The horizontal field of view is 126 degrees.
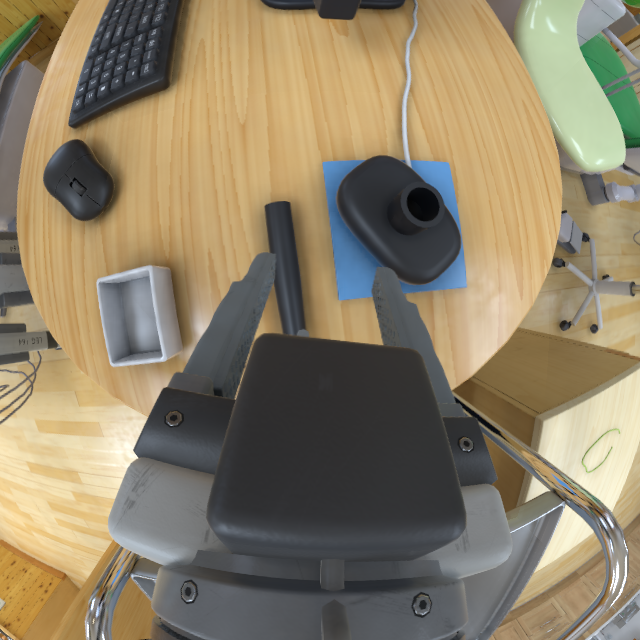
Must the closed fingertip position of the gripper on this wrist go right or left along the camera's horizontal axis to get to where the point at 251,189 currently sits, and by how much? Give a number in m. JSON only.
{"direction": "left", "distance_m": 0.061}

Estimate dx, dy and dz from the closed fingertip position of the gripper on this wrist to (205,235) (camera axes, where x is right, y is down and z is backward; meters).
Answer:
(-0.099, -0.044, -0.060)

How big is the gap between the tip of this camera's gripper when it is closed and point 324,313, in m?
0.076

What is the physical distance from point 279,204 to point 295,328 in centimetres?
9.5

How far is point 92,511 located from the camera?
103.2cm

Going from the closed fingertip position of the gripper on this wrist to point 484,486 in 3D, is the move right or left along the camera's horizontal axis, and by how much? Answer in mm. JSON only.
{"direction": "right", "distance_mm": 33}

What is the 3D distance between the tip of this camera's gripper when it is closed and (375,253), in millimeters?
66

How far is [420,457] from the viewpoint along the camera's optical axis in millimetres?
33

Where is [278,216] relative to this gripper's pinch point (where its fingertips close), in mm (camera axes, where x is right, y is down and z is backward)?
(-34, -50, -40)

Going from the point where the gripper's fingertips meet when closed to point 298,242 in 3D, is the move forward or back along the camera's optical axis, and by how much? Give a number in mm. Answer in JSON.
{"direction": "forward", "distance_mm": 65}

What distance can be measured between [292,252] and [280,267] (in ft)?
0.048

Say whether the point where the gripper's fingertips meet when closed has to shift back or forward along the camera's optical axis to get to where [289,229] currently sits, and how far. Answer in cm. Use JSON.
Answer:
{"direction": "forward", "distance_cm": 4.5}

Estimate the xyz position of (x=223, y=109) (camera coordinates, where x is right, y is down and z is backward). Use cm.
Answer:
(-9.0, -19.6, -21.3)

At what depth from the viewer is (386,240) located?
20.5 centimetres

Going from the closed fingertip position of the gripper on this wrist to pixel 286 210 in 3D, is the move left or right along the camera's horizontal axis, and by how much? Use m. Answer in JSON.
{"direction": "left", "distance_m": 0.028}

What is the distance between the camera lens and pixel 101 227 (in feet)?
0.714

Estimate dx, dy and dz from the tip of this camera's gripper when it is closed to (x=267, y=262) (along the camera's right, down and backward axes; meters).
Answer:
(-0.030, -0.003, 0.017)

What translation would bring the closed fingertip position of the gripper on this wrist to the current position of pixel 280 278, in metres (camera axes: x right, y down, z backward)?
(-0.032, -0.003, -0.047)

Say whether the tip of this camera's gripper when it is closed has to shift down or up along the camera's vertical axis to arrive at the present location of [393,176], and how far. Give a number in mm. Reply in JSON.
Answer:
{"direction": "up", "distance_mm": 82}
